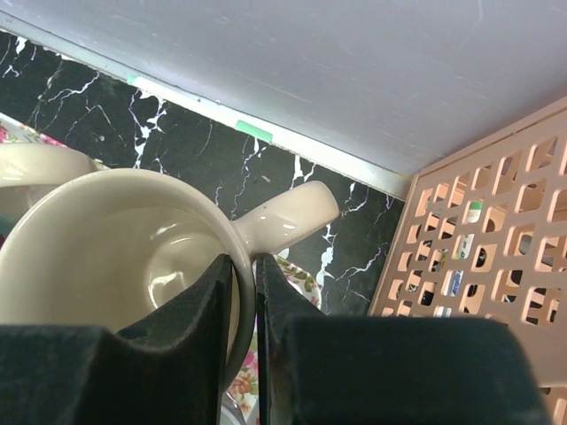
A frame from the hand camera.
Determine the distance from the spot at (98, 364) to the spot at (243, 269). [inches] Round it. 4 inches
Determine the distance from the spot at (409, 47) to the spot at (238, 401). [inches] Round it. 9 inches
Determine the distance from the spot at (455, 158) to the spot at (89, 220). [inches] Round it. 9 inches
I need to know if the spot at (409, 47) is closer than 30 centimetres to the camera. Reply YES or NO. YES
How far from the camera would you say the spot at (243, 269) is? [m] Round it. 0.13 metres
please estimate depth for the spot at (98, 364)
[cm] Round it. 3 centimetres
